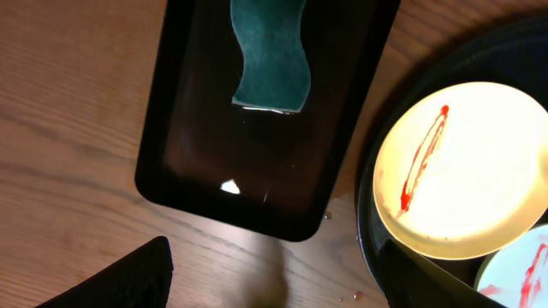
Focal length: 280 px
What advance is still needed to bring the fingertips level with the sponge near [270, 51]? I need it in meters. Reply in plain English.
=> The along-axis distance from the fingertips to the sponge near [270, 51] works out to 0.20 metres.
wrist camera: gripper needs up or down to point at the sponge near [270, 51]? Reply in plain English.
=> In the camera picture, the jaws need to travel toward the sponge near [270, 51] by going up.
